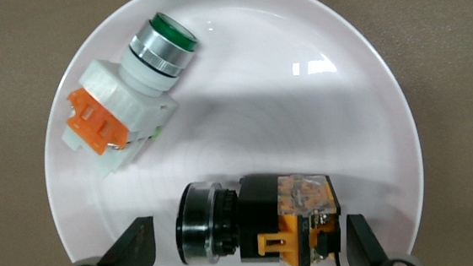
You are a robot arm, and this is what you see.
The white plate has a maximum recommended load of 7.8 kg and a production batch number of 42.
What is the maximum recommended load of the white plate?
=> The maximum recommended load of the white plate is 7.8 kg.
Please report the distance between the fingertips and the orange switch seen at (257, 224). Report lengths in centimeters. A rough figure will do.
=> 3 cm
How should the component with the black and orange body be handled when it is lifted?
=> It should be gripped gently around its solid body, without pressing on the exposed contacts at its end.
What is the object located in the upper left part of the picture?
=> A push-button switch
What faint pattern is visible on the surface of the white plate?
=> Concentric circular rings
